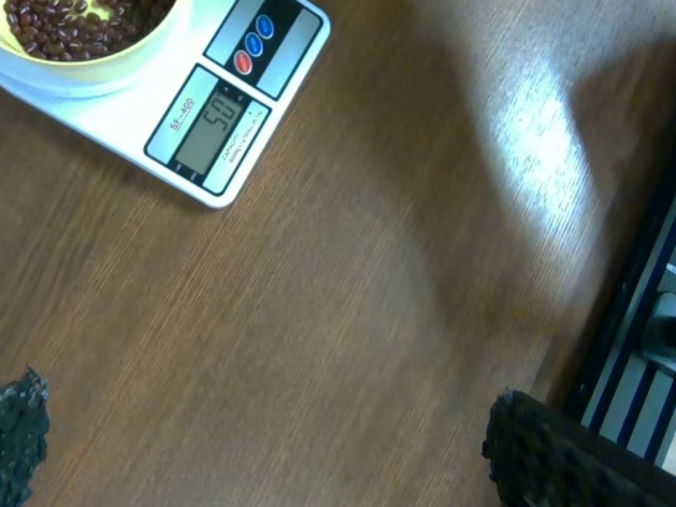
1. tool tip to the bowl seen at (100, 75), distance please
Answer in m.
0.230 meters
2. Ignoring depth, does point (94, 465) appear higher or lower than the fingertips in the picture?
lower
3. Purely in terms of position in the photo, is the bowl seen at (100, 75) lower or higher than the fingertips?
higher
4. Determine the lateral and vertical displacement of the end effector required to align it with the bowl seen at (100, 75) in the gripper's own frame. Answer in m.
left: 0.096 meters and up: 0.040 meters
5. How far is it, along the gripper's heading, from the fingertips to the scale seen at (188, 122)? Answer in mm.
229 millimeters
